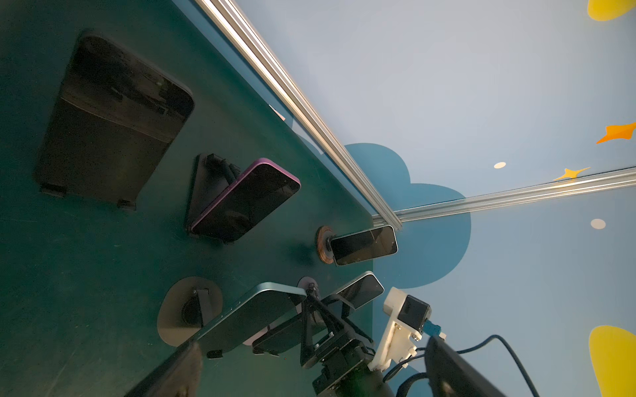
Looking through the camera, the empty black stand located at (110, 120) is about 6.7 in away.
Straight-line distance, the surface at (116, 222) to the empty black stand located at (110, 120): 4.8 in.
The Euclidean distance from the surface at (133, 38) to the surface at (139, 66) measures 8.3 in.
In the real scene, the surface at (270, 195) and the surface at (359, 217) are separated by 21.4 in, point to point.
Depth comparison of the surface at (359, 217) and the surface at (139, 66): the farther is the surface at (359, 217).
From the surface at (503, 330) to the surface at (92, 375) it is 32.5 in.
